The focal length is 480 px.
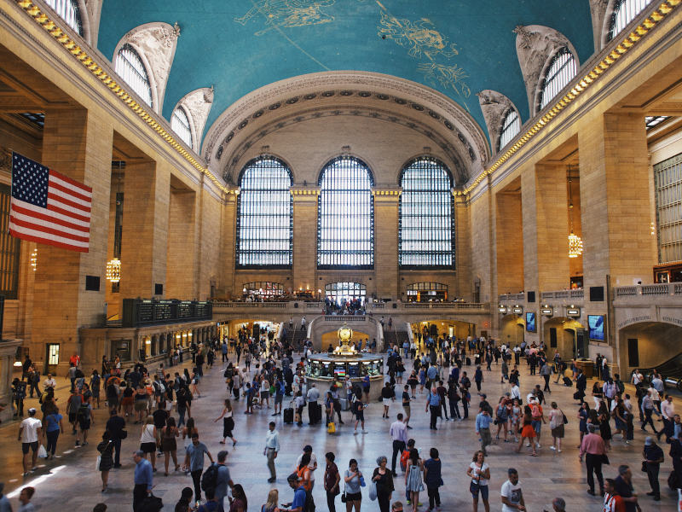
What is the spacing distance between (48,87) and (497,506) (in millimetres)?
20116

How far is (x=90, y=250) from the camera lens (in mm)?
20250

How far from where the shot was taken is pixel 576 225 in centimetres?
3622

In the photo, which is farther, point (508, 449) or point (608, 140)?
point (608, 140)

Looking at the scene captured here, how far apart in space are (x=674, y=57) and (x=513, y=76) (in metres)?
13.3

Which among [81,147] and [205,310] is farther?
[205,310]

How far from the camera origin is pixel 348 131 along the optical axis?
43.9 m

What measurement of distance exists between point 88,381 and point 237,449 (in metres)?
11.0

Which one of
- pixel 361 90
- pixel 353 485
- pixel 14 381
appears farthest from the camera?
pixel 361 90

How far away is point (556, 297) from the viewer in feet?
83.3

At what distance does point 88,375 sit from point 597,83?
24.6 meters

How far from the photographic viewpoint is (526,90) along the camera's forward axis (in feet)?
92.7

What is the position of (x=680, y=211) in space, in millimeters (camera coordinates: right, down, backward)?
(18996, -2503, -26562)

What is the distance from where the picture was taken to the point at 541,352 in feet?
70.5

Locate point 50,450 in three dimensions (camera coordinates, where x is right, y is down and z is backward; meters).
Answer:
(-5.76, 3.85, -9.42)

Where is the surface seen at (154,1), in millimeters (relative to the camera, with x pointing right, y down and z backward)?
(-8792, -12011, -22422)

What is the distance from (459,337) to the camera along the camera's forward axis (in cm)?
3891

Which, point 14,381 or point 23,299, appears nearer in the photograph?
point 14,381

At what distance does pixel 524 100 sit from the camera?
28922 mm

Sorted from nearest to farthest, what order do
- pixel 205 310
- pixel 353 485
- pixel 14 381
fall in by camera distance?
1. pixel 353 485
2. pixel 14 381
3. pixel 205 310

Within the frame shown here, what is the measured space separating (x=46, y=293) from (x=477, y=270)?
30826 millimetres

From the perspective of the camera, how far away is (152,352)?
2203 cm

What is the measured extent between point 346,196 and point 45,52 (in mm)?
29537
